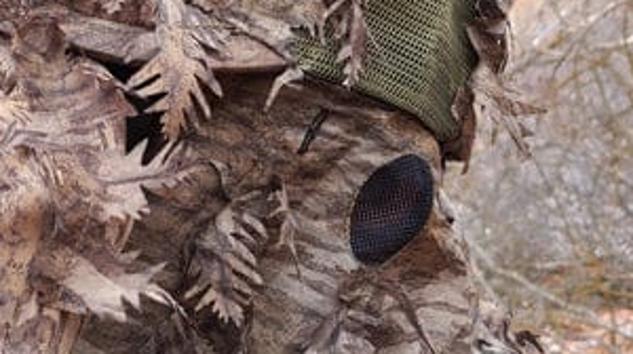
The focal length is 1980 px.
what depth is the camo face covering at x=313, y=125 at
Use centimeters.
The depth of the camo face covering at x=313, y=125 is 99.1 centimeters.
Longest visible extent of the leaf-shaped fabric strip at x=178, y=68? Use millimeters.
The object referred to as the leaf-shaped fabric strip at x=178, y=68 is roughly 64 millimeters long.
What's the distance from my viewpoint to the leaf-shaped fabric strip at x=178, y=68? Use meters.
Looking through the camera, the leaf-shaped fabric strip at x=178, y=68 is about 0.922 meters away.
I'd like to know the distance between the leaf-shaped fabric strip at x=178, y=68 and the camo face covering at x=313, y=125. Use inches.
distance from the leaf-shaped fabric strip at x=178, y=68 to the camo face covering at x=313, y=125 is roughly 4.0 inches
